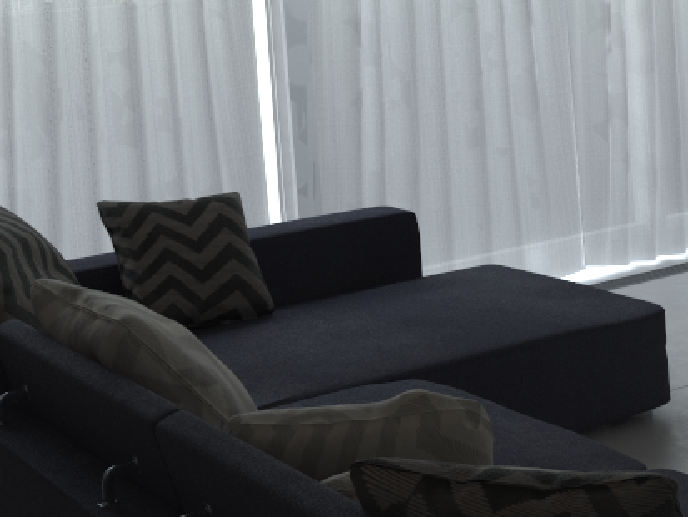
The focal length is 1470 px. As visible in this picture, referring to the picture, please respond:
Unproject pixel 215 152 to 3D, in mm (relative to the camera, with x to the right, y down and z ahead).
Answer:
(-418, -345, 4829)

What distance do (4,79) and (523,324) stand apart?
5.80ft

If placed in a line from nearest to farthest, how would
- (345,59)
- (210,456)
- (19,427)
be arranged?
(210,456), (19,427), (345,59)

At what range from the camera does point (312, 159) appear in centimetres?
525

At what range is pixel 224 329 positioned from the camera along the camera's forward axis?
3992mm

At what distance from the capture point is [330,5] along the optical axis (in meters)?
4.99

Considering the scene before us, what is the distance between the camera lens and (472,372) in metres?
3.66

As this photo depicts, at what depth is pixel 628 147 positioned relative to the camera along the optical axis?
5.69 metres

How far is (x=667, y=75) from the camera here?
5.76 metres

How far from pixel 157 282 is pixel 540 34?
2.12 metres

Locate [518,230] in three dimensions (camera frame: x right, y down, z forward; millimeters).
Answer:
(644, -101, 5461)

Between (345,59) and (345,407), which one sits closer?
(345,407)

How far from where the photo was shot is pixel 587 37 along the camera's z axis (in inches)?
219

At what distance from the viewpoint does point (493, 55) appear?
5340 millimetres

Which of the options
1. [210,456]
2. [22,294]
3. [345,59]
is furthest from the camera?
[345,59]

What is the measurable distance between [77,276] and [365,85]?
4.86ft

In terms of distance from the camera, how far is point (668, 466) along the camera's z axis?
12.0 ft

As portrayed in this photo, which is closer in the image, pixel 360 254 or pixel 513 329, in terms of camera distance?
pixel 513 329

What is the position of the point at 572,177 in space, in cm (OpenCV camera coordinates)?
(86, -30, 558)

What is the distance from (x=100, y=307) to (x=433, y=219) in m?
2.70

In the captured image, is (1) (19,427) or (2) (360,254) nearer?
(1) (19,427)

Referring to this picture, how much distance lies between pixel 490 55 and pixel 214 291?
1.80 meters

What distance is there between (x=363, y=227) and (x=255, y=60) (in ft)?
2.65
